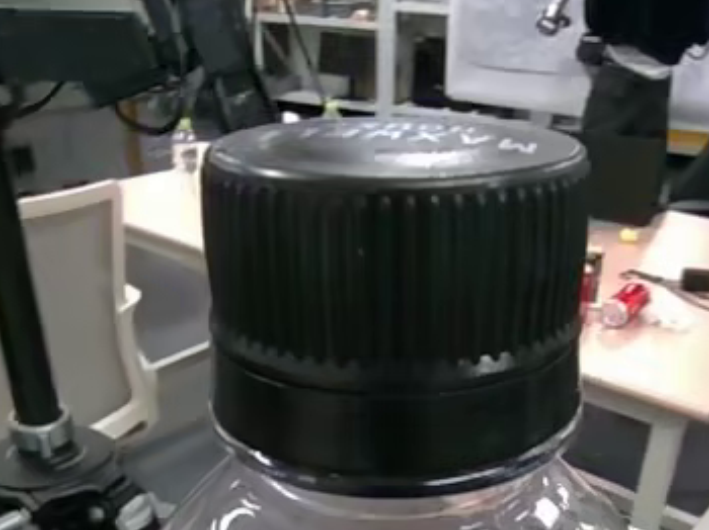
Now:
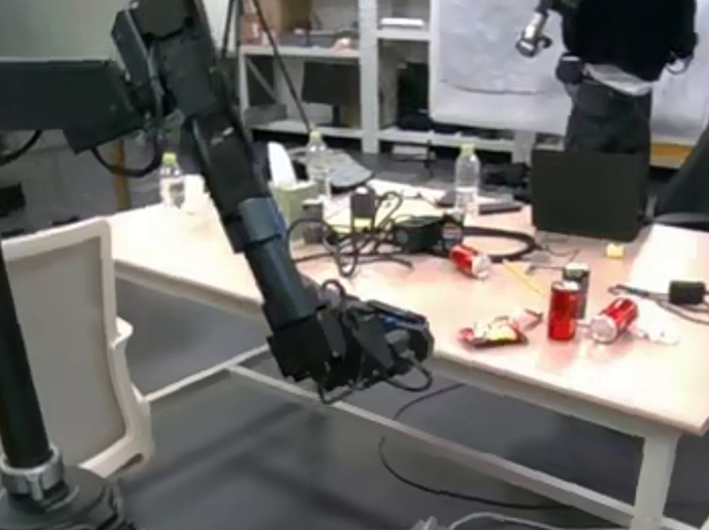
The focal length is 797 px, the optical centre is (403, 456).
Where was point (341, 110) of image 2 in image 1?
[357, 82]
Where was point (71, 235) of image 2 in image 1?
[85, 196]
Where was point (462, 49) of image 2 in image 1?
[482, 25]
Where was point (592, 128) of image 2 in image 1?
[610, 111]
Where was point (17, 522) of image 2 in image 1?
[25, 480]
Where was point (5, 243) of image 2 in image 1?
[20, 201]
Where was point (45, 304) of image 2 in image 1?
[56, 266]
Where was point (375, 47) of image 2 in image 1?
[393, 20]
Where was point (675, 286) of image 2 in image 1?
[688, 273]
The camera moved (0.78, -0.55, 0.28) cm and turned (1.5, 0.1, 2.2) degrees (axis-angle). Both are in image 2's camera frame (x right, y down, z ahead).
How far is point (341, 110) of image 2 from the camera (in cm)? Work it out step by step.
Match in image 1: (357, 82)
Lens distortion: small
Without the rotation = (357, 82) rotated by (-1.5, -0.1, -2.2) degrees = (342, 109)
Shift in x = 342 − 341 = 1 px, too small to triangulate
Depth ≈ 674.1 cm
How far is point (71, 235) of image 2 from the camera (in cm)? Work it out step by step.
Match in image 1: (85, 196)
Lens distortion: small
Without the rotation = (85, 196) rotated by (-1.5, -0.1, -2.2) degrees = (77, 231)
Shift in x = 77 − 71 = 6 px, too small to triangulate
Depth ≈ 150.6 cm
